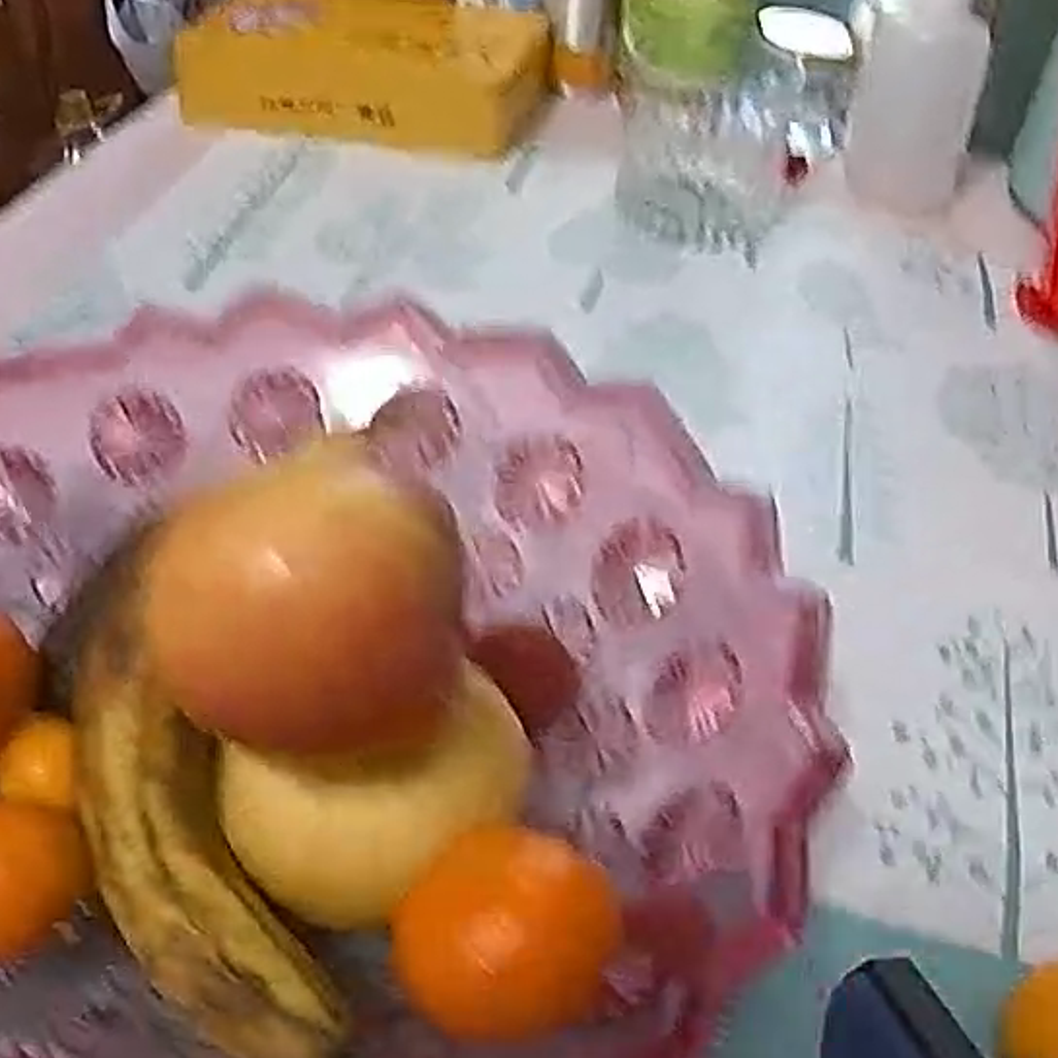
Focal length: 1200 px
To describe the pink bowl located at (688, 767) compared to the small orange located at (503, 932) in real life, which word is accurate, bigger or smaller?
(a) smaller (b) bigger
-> b
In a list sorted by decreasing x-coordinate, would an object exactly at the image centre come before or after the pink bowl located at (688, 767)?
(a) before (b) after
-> b
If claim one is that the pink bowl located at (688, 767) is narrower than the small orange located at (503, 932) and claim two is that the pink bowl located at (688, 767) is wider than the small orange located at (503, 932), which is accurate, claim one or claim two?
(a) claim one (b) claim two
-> b
